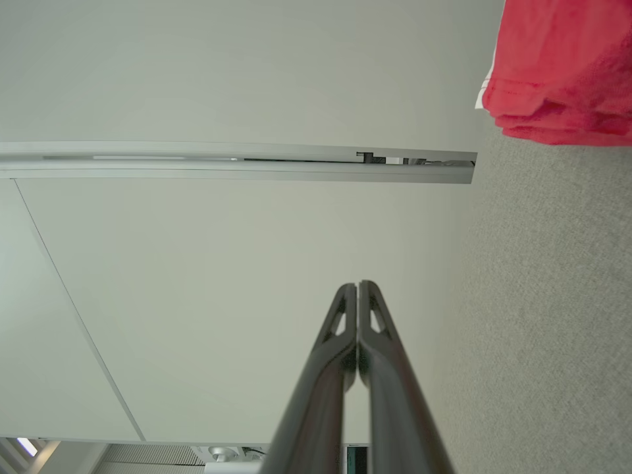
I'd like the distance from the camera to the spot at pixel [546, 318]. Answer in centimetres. The spot at pixel [546, 318] sits about 20 centimetres away.
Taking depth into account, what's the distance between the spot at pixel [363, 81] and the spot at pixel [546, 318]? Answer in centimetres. Estimated: 55 centimetres.
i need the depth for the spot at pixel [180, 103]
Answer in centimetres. Close to 69 centimetres.
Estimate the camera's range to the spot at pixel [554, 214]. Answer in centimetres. About 19 centimetres from the camera.
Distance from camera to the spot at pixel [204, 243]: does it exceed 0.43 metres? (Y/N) Y
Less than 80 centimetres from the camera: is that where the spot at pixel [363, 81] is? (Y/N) Y
